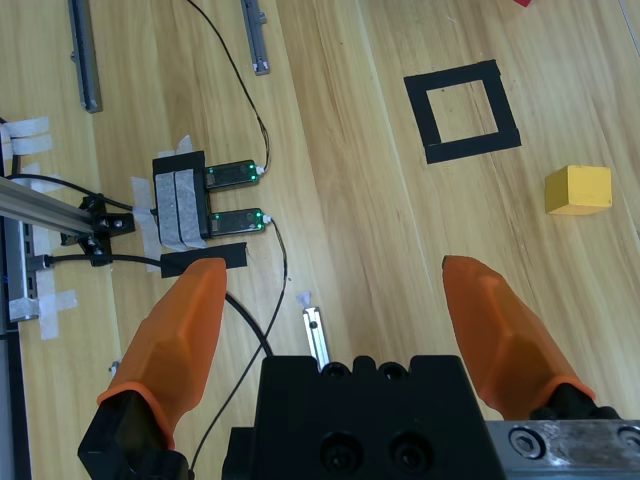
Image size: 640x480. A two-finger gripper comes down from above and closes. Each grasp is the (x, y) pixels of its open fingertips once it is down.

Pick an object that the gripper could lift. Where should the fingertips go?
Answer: [[561, 155], [573, 236]]

